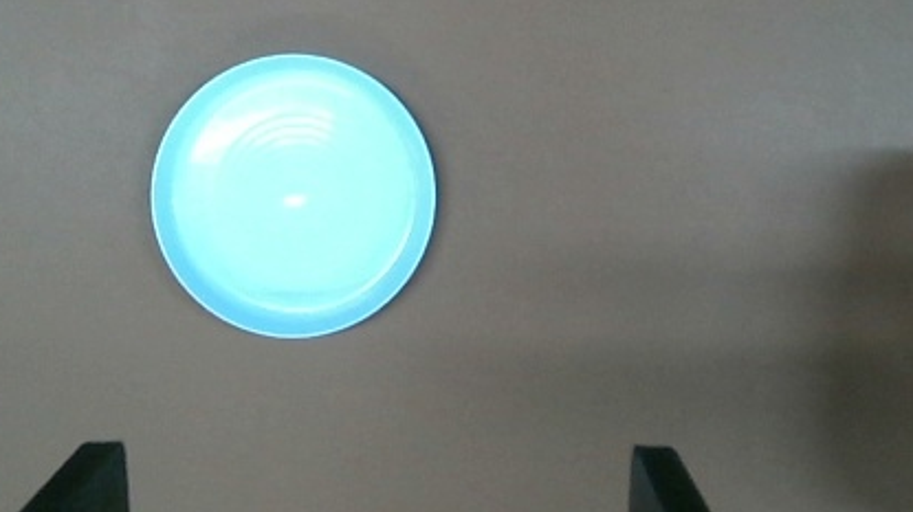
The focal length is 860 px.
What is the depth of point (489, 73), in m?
0.578
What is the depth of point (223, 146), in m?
0.568
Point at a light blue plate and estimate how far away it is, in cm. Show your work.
Position in the image: (295, 172)
Opposite edges: (152, 196), (434, 196)
Size in the image = 434 - 152 = 282 px
Physical size ≈ 18.4 cm
Depth = focal length · physical size / size in the image = 860 · 18.4 / 282 = 56.1 cm
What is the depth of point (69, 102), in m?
0.572
